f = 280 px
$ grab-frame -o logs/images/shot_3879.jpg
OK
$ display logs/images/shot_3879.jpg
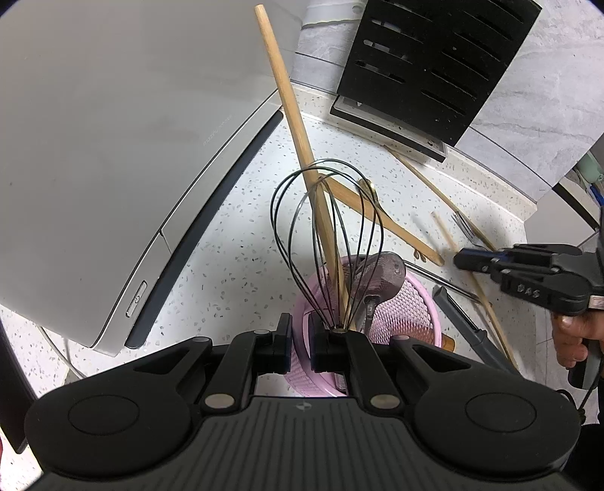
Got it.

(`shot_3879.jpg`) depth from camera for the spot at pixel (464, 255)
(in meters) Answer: 0.260
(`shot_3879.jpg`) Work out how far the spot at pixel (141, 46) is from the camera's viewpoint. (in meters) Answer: 0.084
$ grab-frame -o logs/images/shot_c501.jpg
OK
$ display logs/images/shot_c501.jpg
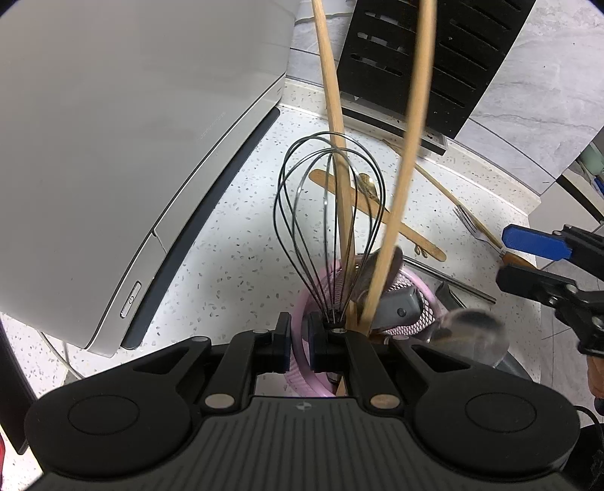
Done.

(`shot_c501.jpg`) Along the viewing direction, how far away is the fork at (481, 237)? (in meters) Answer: 0.321
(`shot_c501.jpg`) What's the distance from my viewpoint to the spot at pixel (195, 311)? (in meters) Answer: 0.224
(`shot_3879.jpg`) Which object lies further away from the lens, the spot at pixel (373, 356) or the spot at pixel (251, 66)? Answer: spot at pixel (251, 66)
